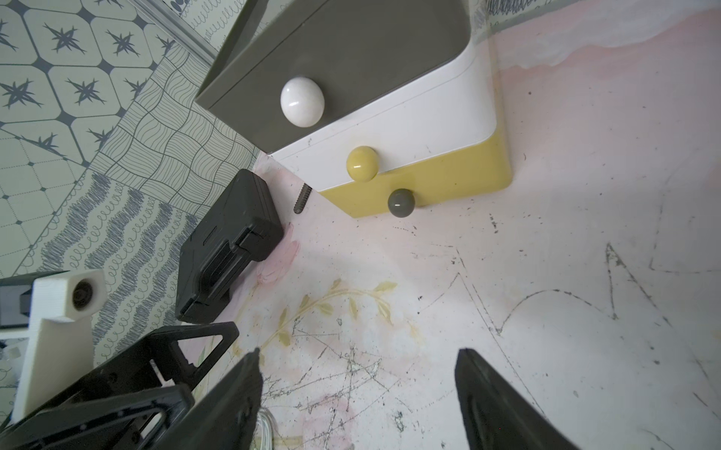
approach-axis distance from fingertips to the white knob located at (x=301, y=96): 0.11 metres
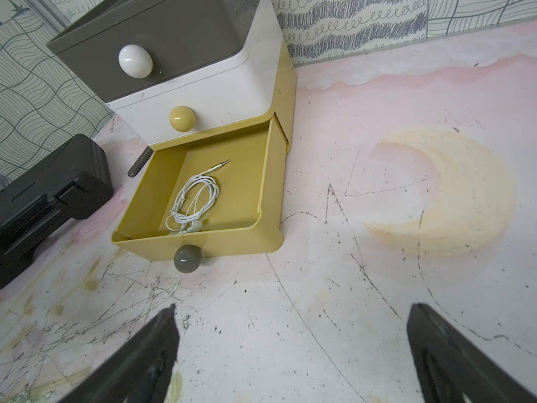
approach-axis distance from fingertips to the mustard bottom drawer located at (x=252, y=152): 0.29 metres
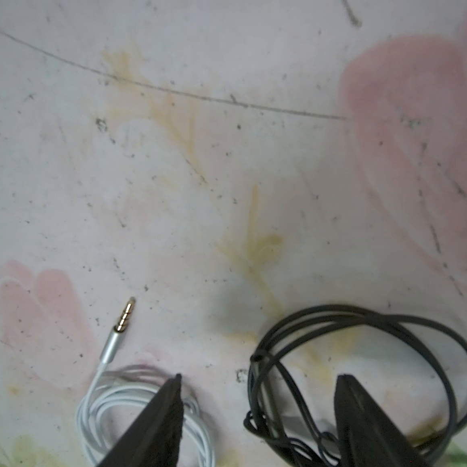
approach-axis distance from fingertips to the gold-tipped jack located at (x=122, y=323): 0.03 metres
